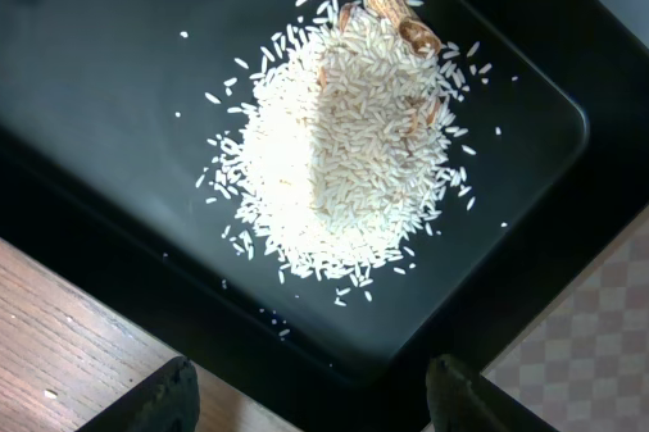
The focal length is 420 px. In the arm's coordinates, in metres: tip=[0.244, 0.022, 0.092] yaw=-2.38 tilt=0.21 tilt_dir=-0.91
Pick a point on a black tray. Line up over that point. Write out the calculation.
Black tray: pixel (59, 78)
Where the gripper would land: (303, 251)
Gap right in the image ≈ -0.104 m
Gap up in the image ≈ 0.075 m
Image right, in the arm's axes = (cos(yaw), sin(yaw)) = (cos(-2.38), sin(-2.38)) = (-0.724, -0.690)
Image up, in the arm's axes = (-sin(yaw), cos(yaw)) = (0.690, -0.724)
Move = gap right · image right + gap up · image up = -0.104 · (-0.724, -0.690) + 0.075 · (0.690, -0.724) = (0.127, 0.017) m
Target = tip + move = (0.244, 0.022) + (0.127, 0.017) = (0.371, 0.039) m
Length of the move = √(0.127² + 0.017²) = 0.128 m
Lined up already (within 0.02 m)? 0.128 ≥ 0.02, so no
